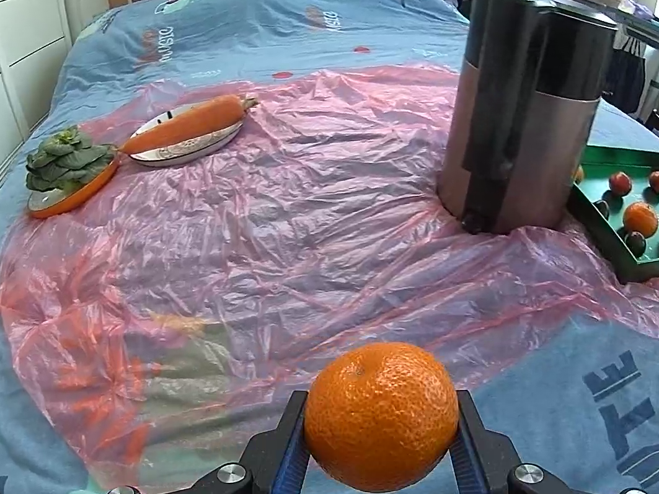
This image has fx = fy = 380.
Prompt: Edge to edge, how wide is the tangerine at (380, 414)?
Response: approx. 4.1 cm

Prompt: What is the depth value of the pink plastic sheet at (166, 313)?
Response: approx. 28.6 cm

